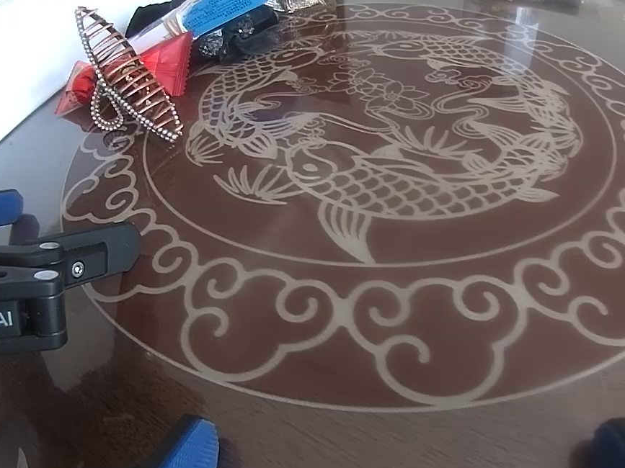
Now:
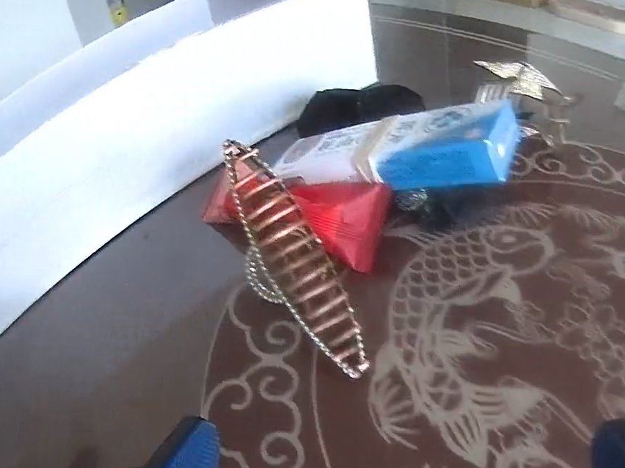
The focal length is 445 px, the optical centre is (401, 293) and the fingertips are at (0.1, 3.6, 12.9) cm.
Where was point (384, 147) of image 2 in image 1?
[186, 7]
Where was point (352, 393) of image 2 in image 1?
[173, 151]
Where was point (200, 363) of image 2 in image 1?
[59, 183]
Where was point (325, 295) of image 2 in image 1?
[147, 89]
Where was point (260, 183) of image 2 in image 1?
[97, 27]
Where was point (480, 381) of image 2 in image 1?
[268, 119]
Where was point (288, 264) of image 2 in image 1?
[119, 76]
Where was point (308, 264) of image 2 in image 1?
[134, 73]
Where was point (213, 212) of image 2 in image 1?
[64, 103]
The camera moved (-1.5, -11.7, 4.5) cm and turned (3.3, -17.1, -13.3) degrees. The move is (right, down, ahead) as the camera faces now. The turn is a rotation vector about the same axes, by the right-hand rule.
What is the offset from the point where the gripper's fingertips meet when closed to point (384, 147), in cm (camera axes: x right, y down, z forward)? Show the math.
In image 1: (186, 7)
Lens distortion: too large to triangulate
Depth ≈ 20.3 cm
Right of the camera ≈ -0.8 cm
Down from the camera ≈ -6.9 cm
From the fingertips = (right, down, depth) − fingertips = (-0.8, -6.9, 20.3) − (0.1, 3.6, 12.9) = (-0.9, -10.5, 7.4) cm
Would the fingertips close on that exact spot? no
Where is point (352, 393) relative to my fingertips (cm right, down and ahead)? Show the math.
In image 1: (173, 151)
Lens distortion: too large to triangulate
Depth ≈ 17.5 cm
Right of the camera = (x − centre x) × depth / focal length = (352 − 401) × 17.5 / 445 = -1.9 cm
Down from the camera = (y − centre y) × depth / focal length = (393 − 293) × 17.5 / 445 = 3.9 cm
From the fingertips = (right, down, depth) − fingertips = (-1.9, 3.9, 17.5) − (0.1, 3.6, 12.9) = (-2.0, 0.3, 4.6) cm
Would the fingertips close on that exact spot? no
